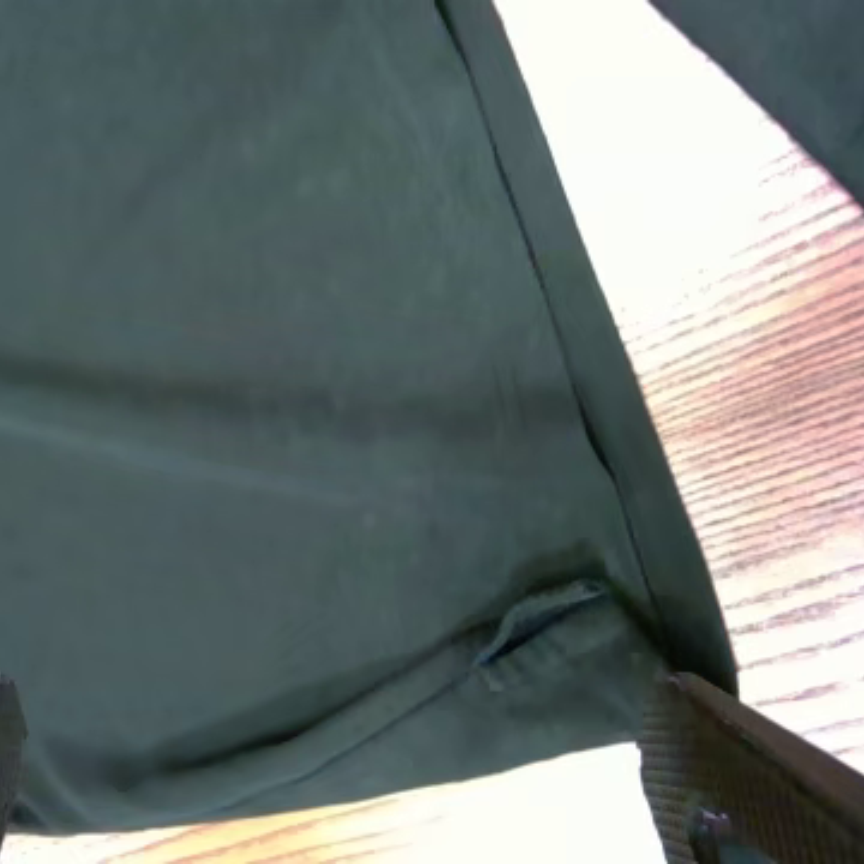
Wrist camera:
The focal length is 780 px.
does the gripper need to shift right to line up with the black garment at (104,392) Nope.
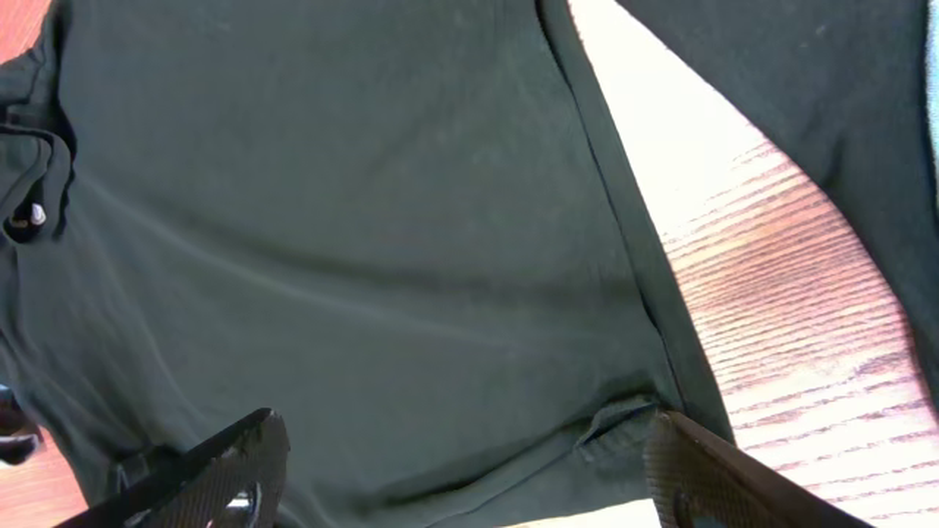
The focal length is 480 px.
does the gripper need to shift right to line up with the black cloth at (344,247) Nope.
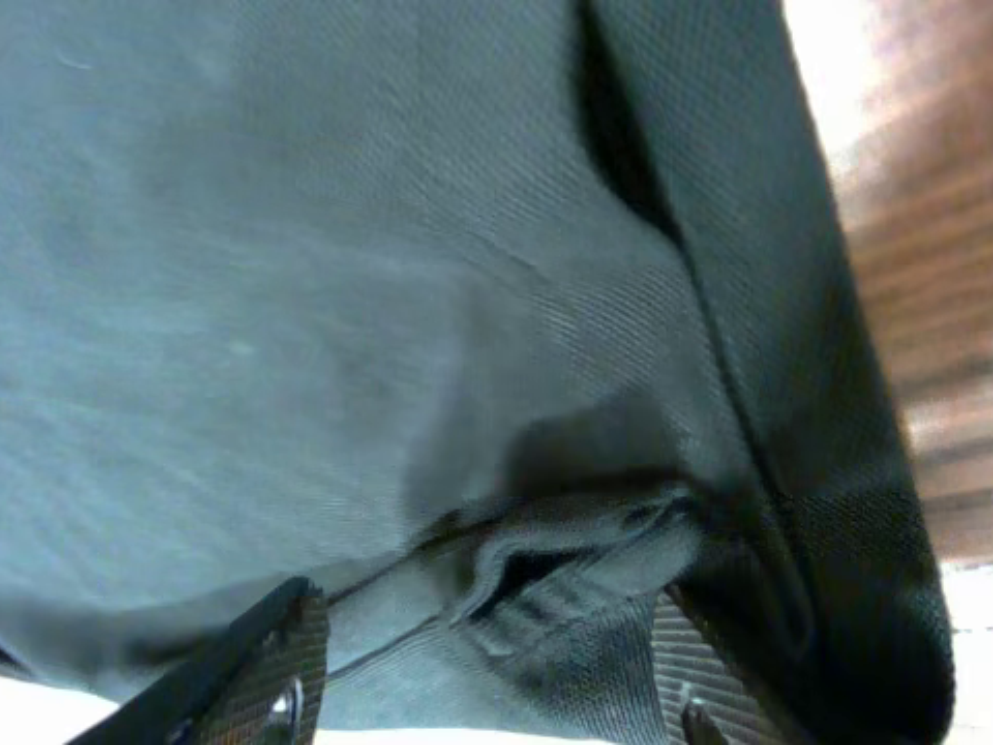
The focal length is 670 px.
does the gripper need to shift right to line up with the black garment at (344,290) Nope.
